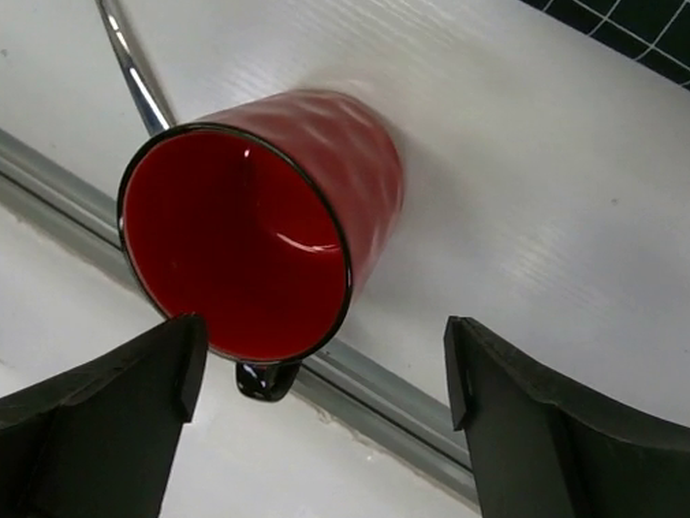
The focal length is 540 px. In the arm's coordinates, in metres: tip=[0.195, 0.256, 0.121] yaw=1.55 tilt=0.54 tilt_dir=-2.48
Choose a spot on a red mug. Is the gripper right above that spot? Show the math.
Red mug: at (257, 208)
Going straight down, the gripper lands at: (356, 283)
Offset right in the picture ≈ -0.075 m
Offset up in the picture ≈ -0.010 m (measured parallel to the ground, though from here the point appears above the landing spot)
Picture right, in the arm's axes = (cos(yaw), sin(yaw)) = (cos(1.55), sin(1.55)) = (0.021, 1.000)
Picture up, in the arm's axes = (-sin(yaw), cos(yaw)) = (-1.000, 0.021)
Move = offset right · picture right + offset up · picture up = -0.075 · (0.021, 1.000) + (-0.010) · (-1.000, 0.021) = (0.008, -0.075) m
New position = tip + move = (0.195, 0.256) + (0.008, -0.075) = (0.203, 0.181) m
Distance to move = √(0.008² + (-0.075)²) = 0.075 m
Lined up (within 0.02 m)? 0.075 ≥ 0.02, so no
